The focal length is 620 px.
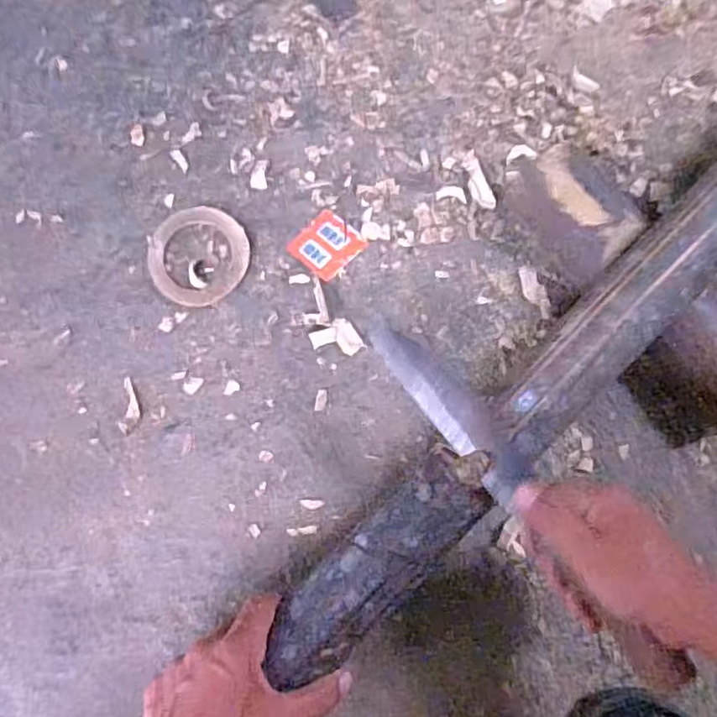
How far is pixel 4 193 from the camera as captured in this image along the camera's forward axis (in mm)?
595

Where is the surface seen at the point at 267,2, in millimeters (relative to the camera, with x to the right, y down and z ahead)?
(-94, -368, 645)

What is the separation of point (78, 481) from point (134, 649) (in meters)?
0.147

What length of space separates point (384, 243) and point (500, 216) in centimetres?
11.3

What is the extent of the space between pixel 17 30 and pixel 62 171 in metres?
0.175

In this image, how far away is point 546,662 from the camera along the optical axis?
1.625 ft

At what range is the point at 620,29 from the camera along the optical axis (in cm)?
62.9

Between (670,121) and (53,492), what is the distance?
66.8 cm

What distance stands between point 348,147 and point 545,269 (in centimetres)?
22.1

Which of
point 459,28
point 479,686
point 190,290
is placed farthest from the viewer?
point 459,28

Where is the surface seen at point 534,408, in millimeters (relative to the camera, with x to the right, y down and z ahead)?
(129, 37, 456)

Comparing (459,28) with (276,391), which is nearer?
(276,391)

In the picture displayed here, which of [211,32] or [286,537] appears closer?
[286,537]

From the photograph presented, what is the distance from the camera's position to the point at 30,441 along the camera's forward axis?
21.62 inches

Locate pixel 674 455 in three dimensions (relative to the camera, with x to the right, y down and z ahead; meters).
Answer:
(0.270, 0.083, 0.533)

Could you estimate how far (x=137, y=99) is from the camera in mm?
623

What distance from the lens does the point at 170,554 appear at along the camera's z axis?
1.717 ft

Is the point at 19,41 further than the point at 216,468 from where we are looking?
Yes

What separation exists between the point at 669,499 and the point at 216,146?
1.717ft

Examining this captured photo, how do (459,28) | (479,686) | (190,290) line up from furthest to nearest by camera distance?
(459,28) → (190,290) → (479,686)

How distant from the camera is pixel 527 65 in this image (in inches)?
24.33

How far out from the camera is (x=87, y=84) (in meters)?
0.629

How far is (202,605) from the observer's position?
1.686ft
